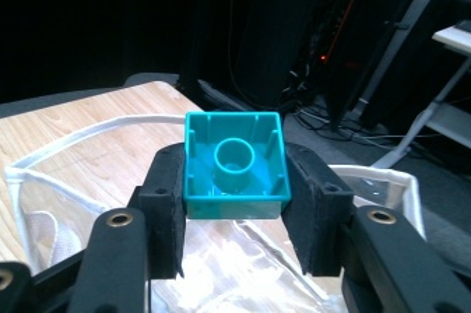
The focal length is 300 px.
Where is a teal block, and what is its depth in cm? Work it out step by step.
Pixel: (235, 176)
Edges: (236, 112), (236, 218)
Span in the image = 218 - 112 = 106 px
Actual span ≈ 3.5 cm
Depth = focal length · actual span / span in the image = 300 · 3.5 / 106 = 9.9 cm
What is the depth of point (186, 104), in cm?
61.6
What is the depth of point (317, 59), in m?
2.04
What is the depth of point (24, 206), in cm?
21.8
